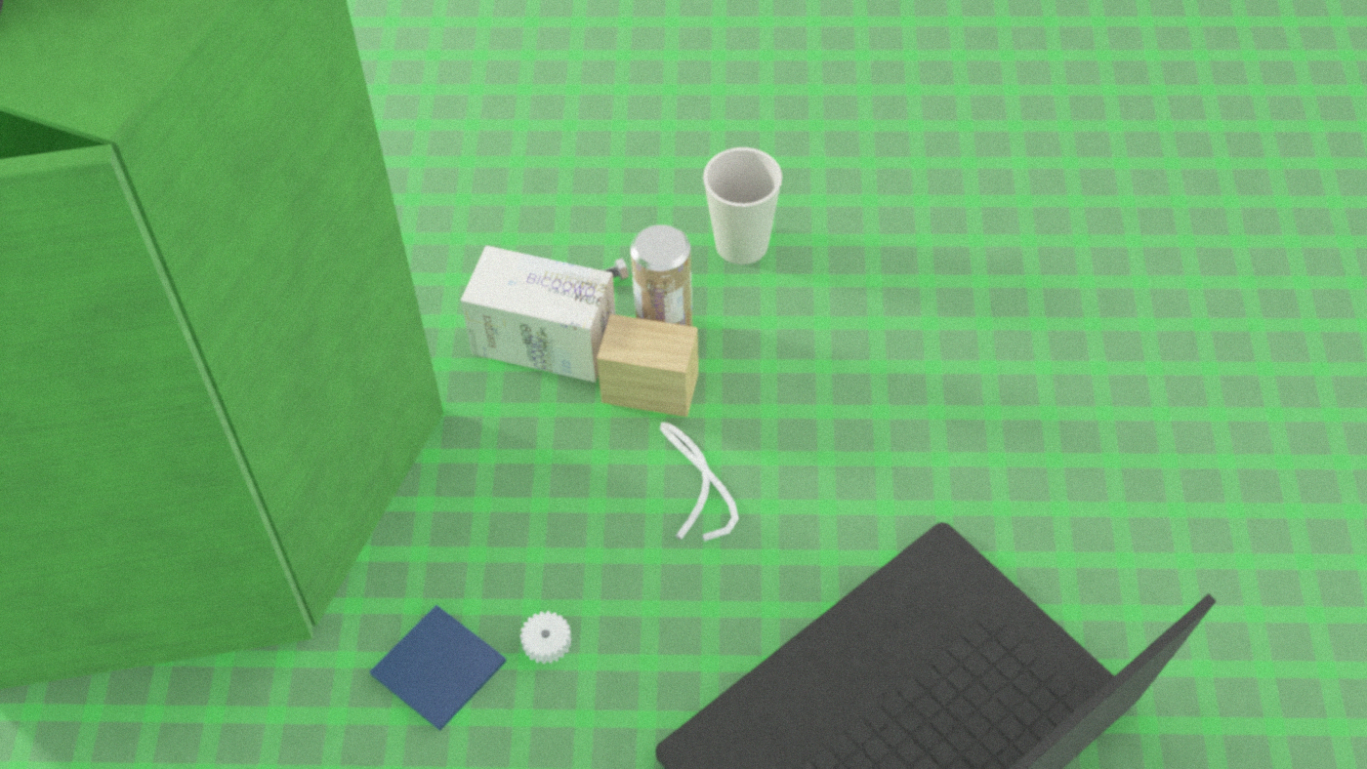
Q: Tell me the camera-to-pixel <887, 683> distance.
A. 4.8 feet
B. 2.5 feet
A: A.
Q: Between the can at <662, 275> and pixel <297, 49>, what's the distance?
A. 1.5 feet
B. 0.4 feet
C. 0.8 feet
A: A.
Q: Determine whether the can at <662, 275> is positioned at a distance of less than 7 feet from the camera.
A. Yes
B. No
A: A.
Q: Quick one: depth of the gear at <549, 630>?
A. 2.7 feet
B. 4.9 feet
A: B.
